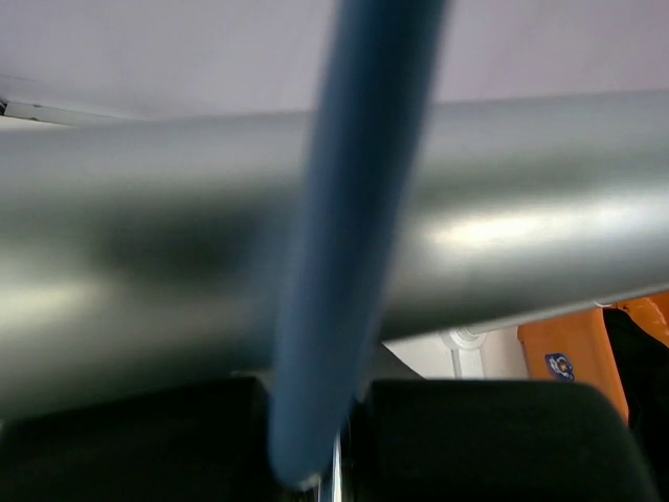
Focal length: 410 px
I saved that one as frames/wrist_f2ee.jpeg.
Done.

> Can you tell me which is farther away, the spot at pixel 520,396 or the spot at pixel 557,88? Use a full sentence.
Ranking the spot at pixel 520,396 and the spot at pixel 557,88 by depth, the farther comes out as the spot at pixel 557,88.
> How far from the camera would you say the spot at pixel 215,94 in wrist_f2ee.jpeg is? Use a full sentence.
The spot at pixel 215,94 in wrist_f2ee.jpeg is at a depth of 511 mm.
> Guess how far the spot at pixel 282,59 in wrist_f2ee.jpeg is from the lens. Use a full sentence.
The depth at the spot at pixel 282,59 in wrist_f2ee.jpeg is 451 mm.
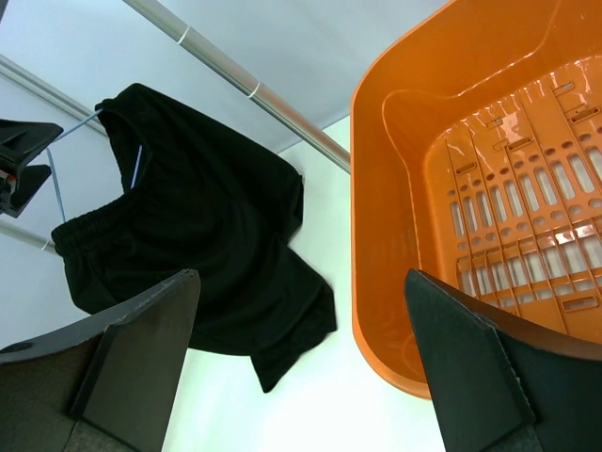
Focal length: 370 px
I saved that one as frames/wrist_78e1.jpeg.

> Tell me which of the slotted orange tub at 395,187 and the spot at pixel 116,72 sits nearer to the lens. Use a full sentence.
Depth-wise, of the slotted orange tub at 395,187 and the spot at pixel 116,72, the nearer is the slotted orange tub at 395,187.
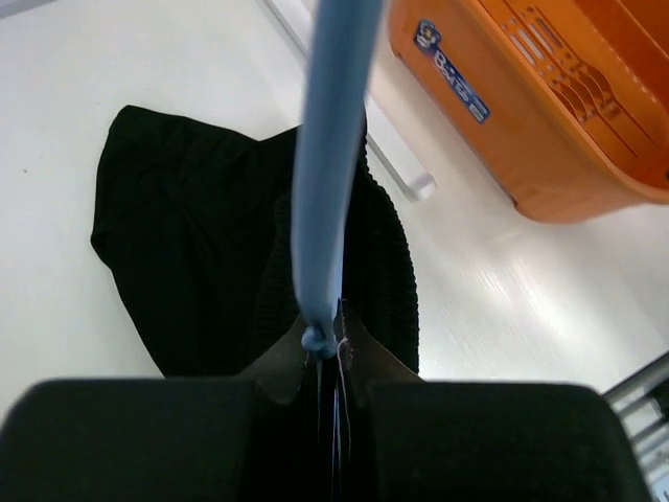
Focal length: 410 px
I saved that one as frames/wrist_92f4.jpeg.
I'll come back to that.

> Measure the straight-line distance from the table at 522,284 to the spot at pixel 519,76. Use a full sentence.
Measured in 3D, the distance from the table at 522,284 to the spot at pixel 519,76 is 237 mm.
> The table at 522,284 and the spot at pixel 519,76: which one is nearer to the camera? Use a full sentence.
Of the table at 522,284 and the spot at pixel 519,76, the lower depth value goes to the spot at pixel 519,76.
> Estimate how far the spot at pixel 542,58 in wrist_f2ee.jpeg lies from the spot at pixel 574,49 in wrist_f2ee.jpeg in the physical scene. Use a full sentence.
distance from the spot at pixel 574,49 in wrist_f2ee.jpeg to the spot at pixel 542,58 in wrist_f2ee.jpeg is roughly 30 mm
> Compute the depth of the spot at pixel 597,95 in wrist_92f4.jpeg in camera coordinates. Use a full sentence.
The camera is separated from the spot at pixel 597,95 in wrist_92f4.jpeg by 498 mm.
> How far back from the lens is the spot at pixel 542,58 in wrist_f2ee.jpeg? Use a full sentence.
The distance between the lens and the spot at pixel 542,58 in wrist_f2ee.jpeg is 429 mm.
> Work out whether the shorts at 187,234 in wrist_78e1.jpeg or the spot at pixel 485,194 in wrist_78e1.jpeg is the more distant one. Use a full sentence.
Depth comparison of the shorts at 187,234 in wrist_78e1.jpeg and the spot at pixel 485,194 in wrist_78e1.jpeg: the farther is the shorts at 187,234 in wrist_78e1.jpeg.
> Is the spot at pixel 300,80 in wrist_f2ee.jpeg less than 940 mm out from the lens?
yes
